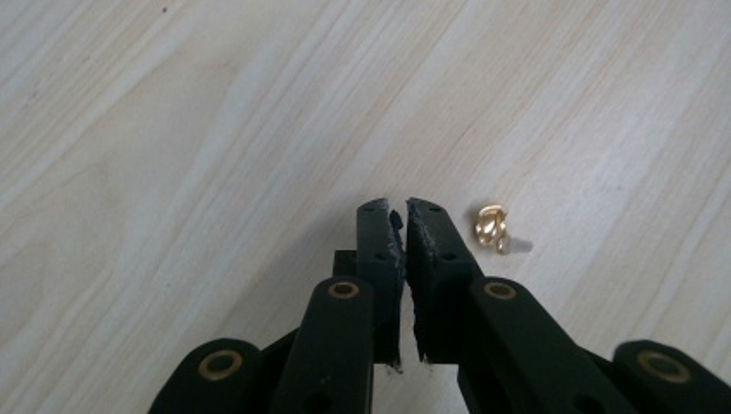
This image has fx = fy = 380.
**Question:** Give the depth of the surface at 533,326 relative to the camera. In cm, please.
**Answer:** 6.1 centimetres.

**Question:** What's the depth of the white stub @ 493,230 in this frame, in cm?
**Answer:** Depth: 11.8 centimetres.

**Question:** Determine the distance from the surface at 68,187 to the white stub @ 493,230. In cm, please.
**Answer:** About 13.7 centimetres, straight-line.

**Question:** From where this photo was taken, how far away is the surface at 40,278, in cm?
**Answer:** 11.6 centimetres, roughly.

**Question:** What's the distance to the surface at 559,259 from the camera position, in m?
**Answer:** Maybe 0.121 metres.

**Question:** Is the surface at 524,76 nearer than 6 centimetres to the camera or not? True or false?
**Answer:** false

